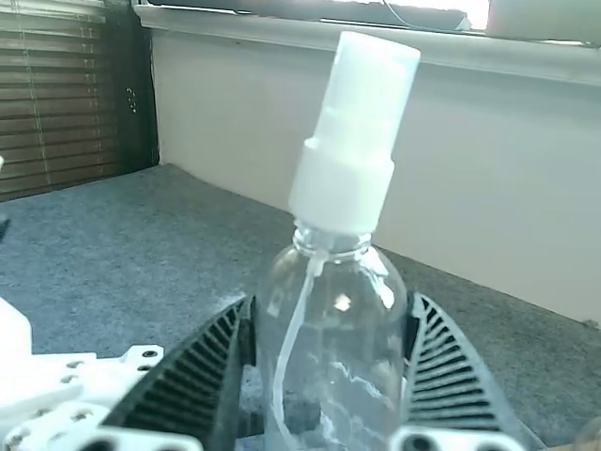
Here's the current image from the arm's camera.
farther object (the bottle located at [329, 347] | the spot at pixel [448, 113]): The spot at pixel [448, 113]
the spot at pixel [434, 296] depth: 48 cm
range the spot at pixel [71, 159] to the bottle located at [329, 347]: 73 cm
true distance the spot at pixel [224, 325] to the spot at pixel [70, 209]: 60 cm
